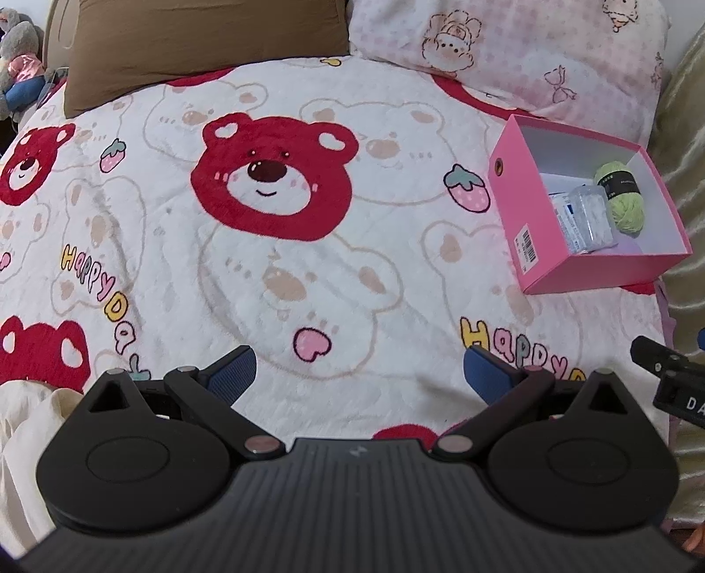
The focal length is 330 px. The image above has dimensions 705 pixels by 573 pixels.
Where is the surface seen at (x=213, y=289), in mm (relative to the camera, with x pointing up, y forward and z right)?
(-19, 337, -156)

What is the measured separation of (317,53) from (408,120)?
0.23m

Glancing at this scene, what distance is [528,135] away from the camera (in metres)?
0.37

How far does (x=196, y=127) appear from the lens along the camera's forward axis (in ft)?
1.46

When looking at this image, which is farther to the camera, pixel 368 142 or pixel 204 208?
pixel 368 142

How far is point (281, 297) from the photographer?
343mm

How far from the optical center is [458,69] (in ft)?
1.60

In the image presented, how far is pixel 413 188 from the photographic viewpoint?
41.9 centimetres

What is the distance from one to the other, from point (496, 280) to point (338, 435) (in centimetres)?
24.8

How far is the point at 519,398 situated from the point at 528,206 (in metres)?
0.32

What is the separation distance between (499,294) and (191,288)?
0.35 meters

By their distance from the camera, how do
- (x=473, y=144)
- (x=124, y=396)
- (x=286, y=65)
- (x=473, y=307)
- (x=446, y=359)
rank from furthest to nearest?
1. (x=286, y=65)
2. (x=473, y=144)
3. (x=473, y=307)
4. (x=446, y=359)
5. (x=124, y=396)

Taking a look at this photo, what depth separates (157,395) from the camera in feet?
0.27

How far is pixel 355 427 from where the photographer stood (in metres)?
0.29

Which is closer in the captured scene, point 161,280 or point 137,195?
point 161,280

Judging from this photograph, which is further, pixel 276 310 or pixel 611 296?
pixel 611 296

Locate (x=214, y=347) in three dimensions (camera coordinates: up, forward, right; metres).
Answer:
(-0.077, 0.307, -0.143)

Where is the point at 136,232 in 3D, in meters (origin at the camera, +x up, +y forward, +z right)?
(0.051, 0.361, -0.287)

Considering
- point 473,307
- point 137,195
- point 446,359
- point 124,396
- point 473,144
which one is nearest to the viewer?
point 124,396

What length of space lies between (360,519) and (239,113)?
21.20 inches

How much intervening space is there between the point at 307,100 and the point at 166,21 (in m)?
0.34

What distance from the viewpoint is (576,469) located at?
44 millimetres

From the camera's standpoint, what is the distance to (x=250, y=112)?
0.46m
